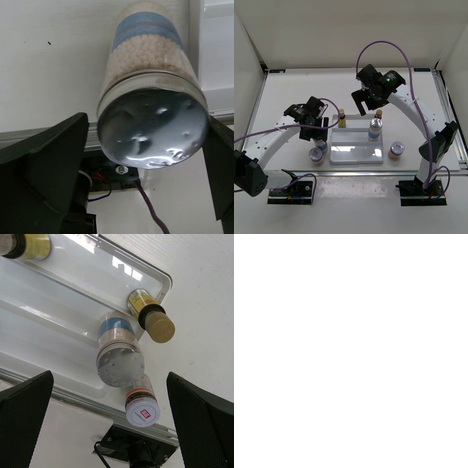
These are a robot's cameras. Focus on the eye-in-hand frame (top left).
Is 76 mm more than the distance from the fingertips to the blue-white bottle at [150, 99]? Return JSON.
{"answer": true}
